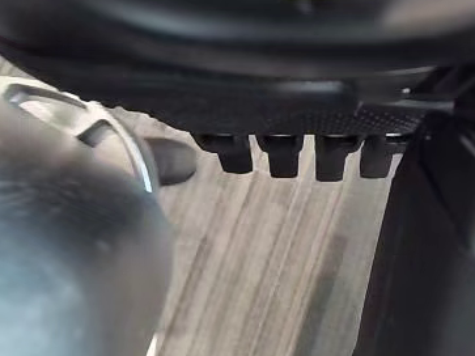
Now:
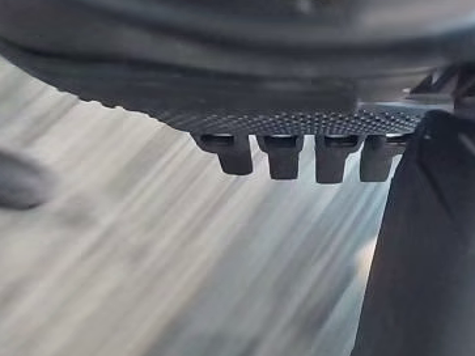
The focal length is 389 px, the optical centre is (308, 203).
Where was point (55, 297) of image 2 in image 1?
[231, 237]
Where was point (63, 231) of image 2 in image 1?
[220, 178]
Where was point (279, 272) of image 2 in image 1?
hidden
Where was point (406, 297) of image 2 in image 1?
on the gripper
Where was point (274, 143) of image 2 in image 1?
on the gripper
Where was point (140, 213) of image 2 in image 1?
hidden
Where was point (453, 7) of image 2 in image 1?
moved
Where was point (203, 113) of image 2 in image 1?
on the gripper
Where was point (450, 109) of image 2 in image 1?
on the gripper
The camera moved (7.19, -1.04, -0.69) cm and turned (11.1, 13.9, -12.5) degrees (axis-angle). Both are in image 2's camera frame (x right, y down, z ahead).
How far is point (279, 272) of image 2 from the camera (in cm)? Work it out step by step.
Match in image 1: hidden, so can't triangulate
Depth by eye ~ 73.4 cm
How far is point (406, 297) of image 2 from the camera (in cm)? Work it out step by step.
Match in image 1: it moves with the camera, so can't triangulate
Depth by eye ~ 5.8 cm
